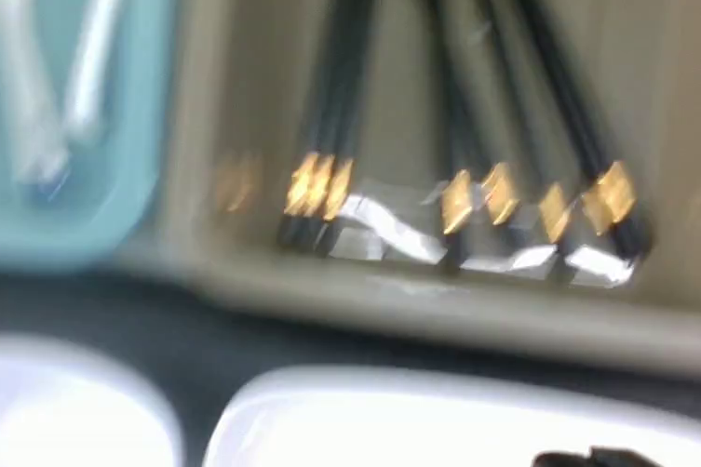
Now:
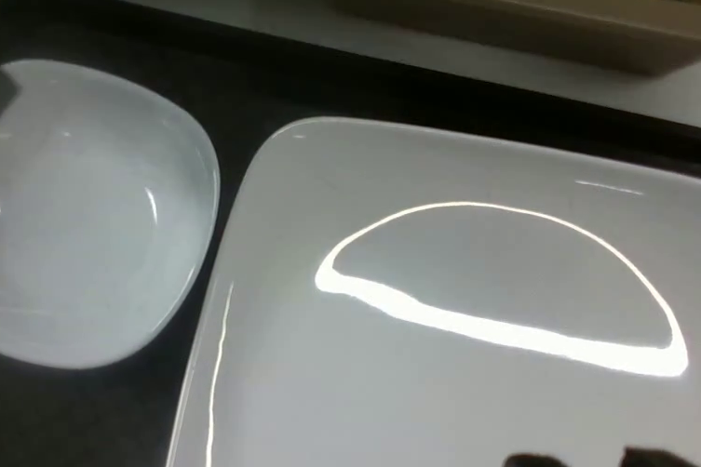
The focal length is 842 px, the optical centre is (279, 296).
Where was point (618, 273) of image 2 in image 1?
out of view
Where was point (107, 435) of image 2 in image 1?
out of view
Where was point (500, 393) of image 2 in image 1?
out of view
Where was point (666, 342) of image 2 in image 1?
out of view
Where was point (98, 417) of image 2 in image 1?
out of view
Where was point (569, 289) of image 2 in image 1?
out of view
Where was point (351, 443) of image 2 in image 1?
out of view
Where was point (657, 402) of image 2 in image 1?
out of view
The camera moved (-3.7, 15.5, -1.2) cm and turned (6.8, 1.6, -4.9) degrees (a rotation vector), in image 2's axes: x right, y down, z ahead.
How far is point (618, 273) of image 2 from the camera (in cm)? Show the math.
In image 1: out of view, so can't triangulate
Depth ≈ 36.3 cm
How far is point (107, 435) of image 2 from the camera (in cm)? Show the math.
In image 1: out of view, so can't triangulate
Depth ≈ 36.0 cm
